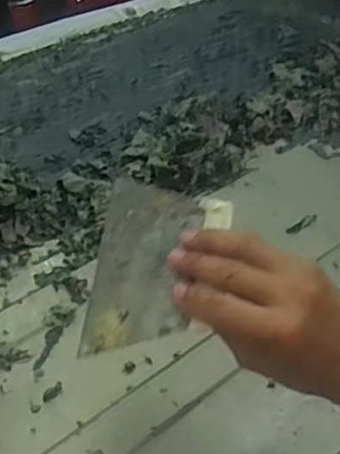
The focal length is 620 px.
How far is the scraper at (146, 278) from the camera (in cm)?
44.6
